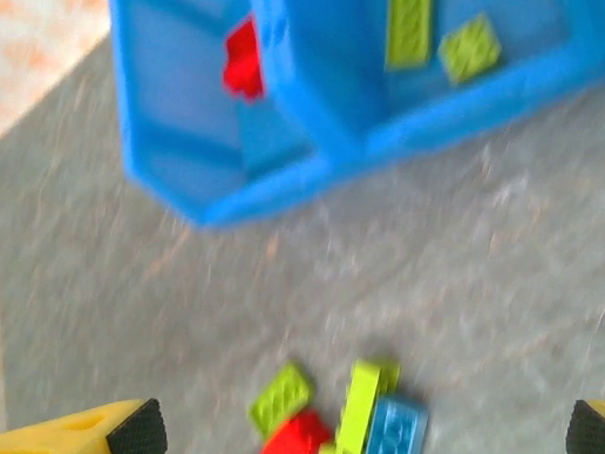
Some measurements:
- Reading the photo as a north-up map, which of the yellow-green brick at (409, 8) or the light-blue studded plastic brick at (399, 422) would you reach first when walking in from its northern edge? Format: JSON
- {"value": "the yellow-green brick"}
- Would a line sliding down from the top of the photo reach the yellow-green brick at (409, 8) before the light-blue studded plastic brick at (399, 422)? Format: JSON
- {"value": "yes"}
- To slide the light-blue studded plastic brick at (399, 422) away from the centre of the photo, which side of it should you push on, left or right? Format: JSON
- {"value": "left"}
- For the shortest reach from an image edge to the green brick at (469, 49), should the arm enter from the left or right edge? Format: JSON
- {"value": "right"}
